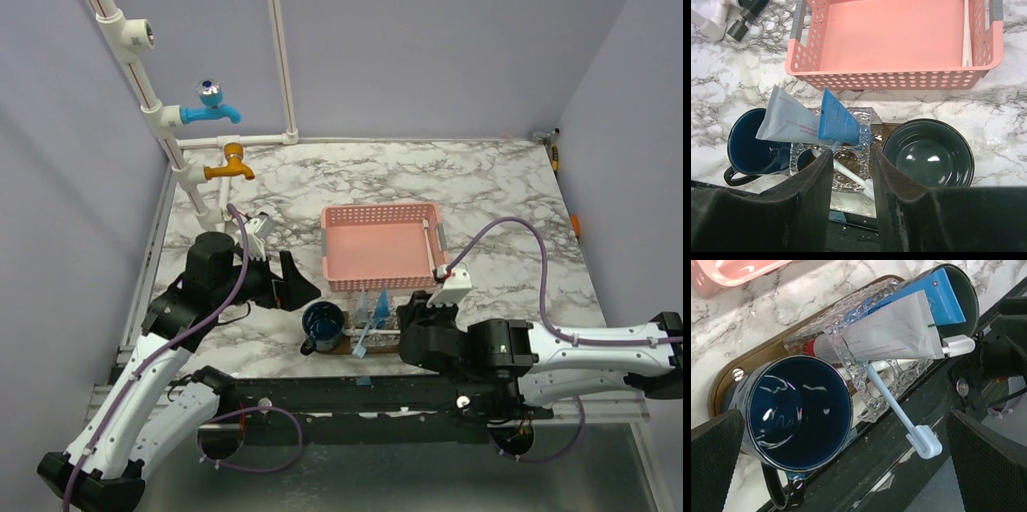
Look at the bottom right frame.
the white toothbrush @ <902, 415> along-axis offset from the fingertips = 83 mm
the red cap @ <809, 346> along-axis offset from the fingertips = 147 mm
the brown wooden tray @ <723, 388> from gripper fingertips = 192 mm
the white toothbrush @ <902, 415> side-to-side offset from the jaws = Right: 44 mm
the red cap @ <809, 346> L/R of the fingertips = Left
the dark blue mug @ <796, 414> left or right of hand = Left
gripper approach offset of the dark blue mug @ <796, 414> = 100 mm
